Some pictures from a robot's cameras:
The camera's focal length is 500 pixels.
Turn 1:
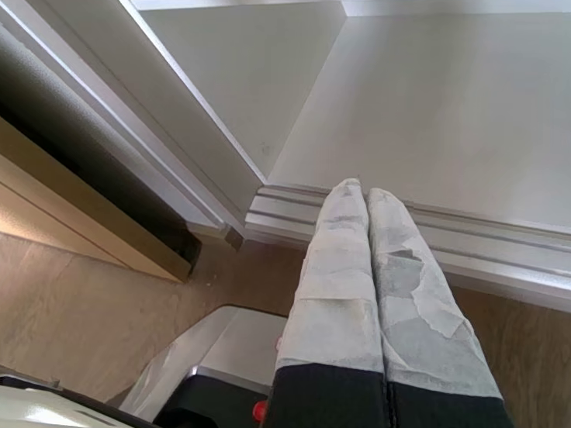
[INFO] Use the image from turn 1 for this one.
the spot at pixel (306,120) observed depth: 1.108m
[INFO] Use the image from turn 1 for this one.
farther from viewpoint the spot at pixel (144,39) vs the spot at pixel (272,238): The spot at pixel (272,238)
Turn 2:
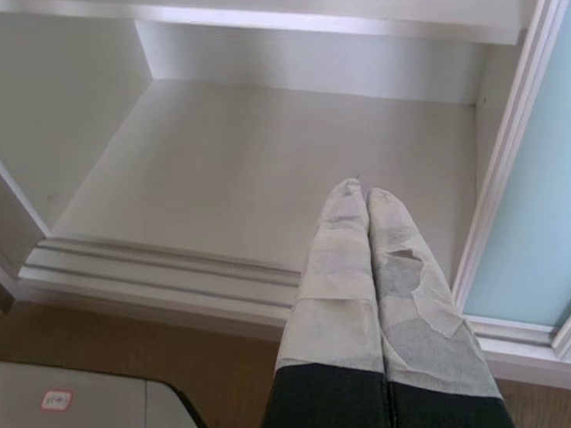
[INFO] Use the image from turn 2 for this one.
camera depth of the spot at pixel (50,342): 0.915m
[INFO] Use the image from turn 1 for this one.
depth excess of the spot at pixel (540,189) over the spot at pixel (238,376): 0.141m
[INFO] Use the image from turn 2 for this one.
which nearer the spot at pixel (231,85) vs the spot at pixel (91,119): The spot at pixel (91,119)
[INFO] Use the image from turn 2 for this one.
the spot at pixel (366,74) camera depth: 1.091m
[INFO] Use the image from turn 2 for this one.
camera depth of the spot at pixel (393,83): 1.087m
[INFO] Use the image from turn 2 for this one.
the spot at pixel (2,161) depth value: 0.839m
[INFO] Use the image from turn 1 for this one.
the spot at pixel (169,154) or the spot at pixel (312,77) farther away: The spot at pixel (312,77)
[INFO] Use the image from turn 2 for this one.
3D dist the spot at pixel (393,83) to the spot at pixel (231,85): 0.379m
